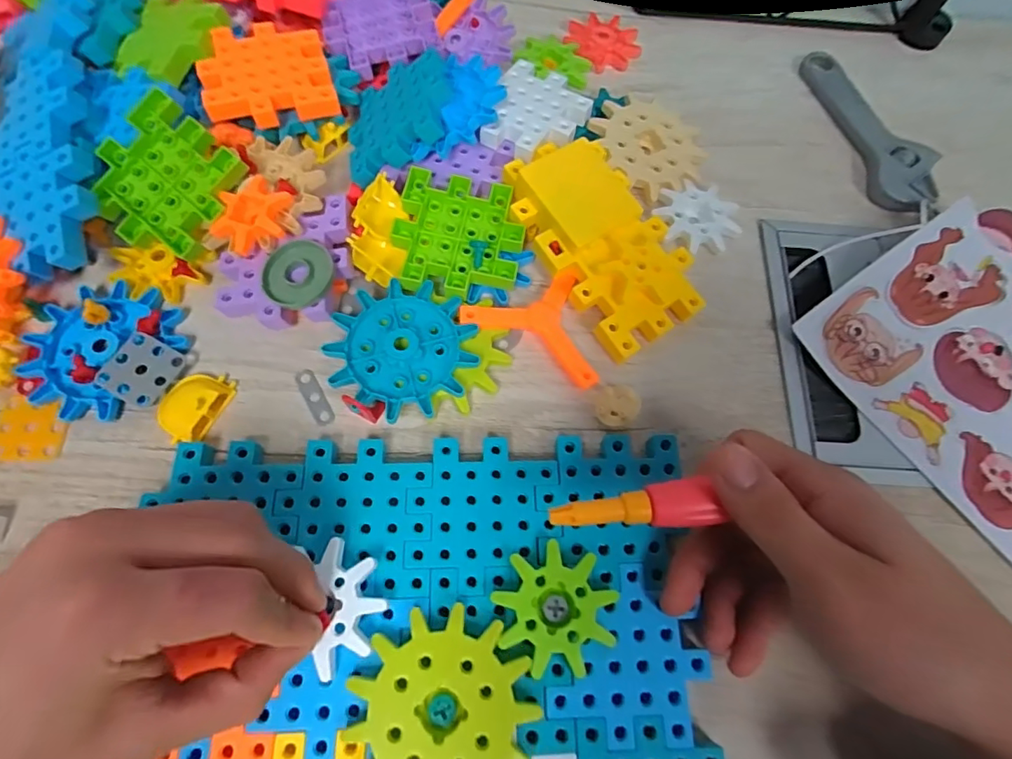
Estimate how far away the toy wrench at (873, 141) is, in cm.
35.8
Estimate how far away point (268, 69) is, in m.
0.309
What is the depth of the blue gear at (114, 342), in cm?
27.6
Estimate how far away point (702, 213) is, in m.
0.320
